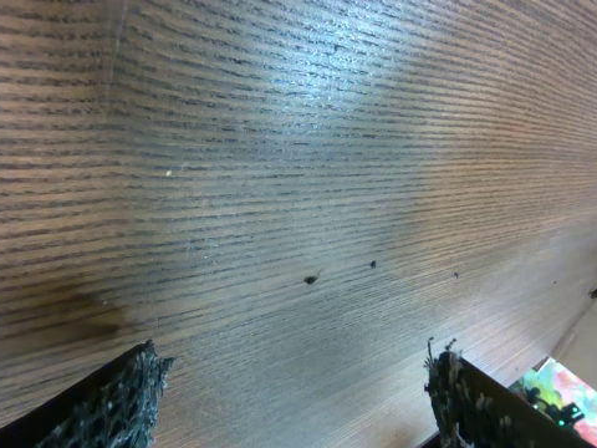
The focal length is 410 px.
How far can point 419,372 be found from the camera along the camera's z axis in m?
0.281

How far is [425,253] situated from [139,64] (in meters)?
0.141

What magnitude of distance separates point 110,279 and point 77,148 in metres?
0.031

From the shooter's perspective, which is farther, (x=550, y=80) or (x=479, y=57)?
(x=550, y=80)

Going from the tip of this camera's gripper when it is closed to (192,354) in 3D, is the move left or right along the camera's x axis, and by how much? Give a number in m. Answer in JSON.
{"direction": "left", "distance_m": 0.031}

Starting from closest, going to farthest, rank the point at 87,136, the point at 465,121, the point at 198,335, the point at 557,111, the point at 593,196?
the point at 87,136, the point at 198,335, the point at 465,121, the point at 557,111, the point at 593,196

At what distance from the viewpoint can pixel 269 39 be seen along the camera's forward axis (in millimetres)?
77

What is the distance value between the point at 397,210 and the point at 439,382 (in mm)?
61

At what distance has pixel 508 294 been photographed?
304mm

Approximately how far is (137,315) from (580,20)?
17.4cm

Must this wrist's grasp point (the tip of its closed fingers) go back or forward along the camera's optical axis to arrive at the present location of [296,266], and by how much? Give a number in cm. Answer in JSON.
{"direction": "forward", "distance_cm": 2.8}

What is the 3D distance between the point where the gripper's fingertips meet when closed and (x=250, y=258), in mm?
31

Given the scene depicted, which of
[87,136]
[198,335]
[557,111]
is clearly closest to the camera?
[87,136]

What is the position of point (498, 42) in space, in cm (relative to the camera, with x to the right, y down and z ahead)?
(6.0, -5.5, 12.1)

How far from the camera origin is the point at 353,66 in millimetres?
93

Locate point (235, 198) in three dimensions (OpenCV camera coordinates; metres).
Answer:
(-0.015, -0.006, 0.094)

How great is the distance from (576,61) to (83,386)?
19.5cm

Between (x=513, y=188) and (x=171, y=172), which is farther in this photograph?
(x=513, y=188)

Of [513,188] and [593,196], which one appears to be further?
[593,196]

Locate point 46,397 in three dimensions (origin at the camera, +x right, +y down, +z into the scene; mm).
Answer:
(-59, 41, 94)

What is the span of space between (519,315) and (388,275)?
0.283 metres

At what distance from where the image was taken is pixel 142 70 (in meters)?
0.067

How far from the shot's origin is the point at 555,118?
17.7cm

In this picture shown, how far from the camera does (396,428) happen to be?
1.103 feet

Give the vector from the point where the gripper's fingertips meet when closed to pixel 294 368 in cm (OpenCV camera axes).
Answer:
(-0.2, 2.4, 6.6)

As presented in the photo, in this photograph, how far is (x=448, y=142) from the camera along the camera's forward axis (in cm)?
13.5

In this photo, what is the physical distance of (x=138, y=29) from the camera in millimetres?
63
